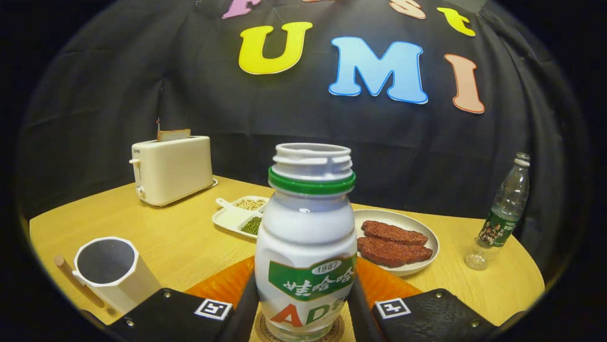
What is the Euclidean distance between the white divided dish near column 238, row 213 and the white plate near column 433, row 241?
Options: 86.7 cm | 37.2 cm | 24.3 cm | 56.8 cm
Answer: 37.2 cm
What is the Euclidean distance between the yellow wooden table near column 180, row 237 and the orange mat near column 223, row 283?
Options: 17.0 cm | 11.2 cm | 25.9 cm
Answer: 25.9 cm
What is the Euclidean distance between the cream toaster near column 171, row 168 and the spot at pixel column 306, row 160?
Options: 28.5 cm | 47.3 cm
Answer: 47.3 cm
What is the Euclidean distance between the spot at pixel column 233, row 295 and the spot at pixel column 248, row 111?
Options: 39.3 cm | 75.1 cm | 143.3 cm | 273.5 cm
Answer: 75.1 cm
